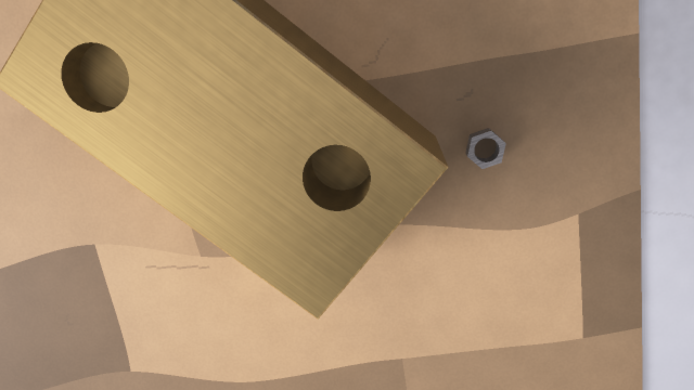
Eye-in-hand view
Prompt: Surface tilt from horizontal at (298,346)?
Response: 0 deg

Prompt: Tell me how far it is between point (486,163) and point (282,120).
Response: 64 mm

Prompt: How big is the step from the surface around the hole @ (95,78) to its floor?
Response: 9 mm

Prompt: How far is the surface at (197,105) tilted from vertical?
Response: 90 deg

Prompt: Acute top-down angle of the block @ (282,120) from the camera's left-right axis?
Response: 38 deg

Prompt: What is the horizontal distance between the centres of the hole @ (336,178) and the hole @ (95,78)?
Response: 59 mm

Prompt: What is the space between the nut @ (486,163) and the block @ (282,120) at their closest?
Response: 9 mm

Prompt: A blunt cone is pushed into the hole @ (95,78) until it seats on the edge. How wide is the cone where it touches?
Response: 16 mm

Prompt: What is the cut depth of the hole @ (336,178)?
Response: 19 mm

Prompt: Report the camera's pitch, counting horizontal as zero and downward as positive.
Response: 74 deg

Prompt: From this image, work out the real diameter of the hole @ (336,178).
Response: 16 mm

